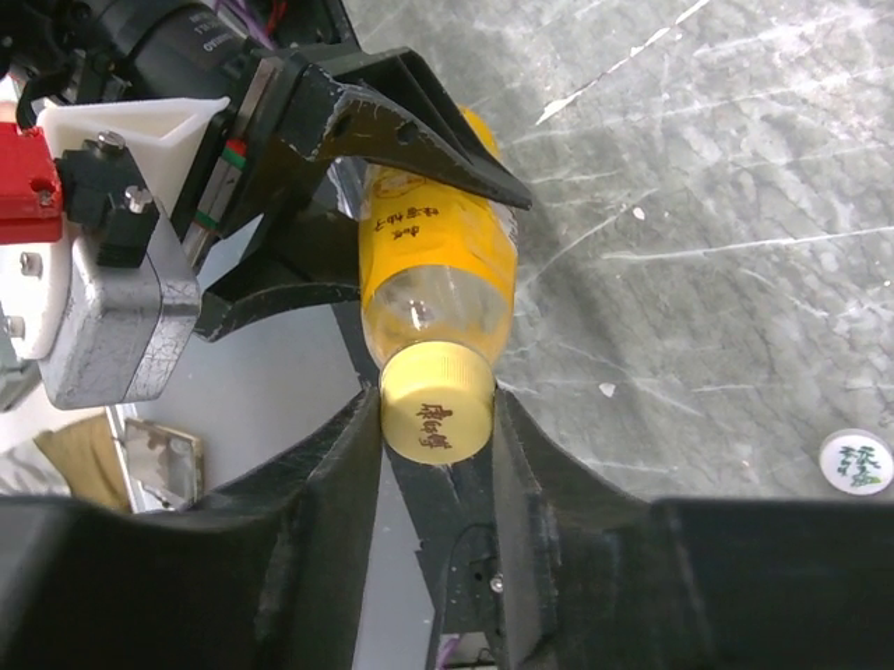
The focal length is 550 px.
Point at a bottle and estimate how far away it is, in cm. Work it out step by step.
Position in the image: (439, 254)
Opposite edges: (363, 315), (511, 315)
Size in pixels = 511 - 363 = 148 px
Physical size ≈ 4.7 cm
Distance from the camera = focal length * physical size / size in pixels = 550 * 4.7 / 148 = 17.5 cm
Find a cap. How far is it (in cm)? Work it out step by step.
Position in the image: (439, 384)
Opposite edges: (437, 342), (437, 464)
Size in pixels = 464 - 342 = 122 px
Physical size ≈ 3.2 cm
Distance from the camera = focal length * physical size / size in pixels = 550 * 3.2 / 122 = 14.4 cm
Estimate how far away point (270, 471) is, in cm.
8.9
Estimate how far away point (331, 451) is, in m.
0.097
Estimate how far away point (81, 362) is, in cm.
11.8
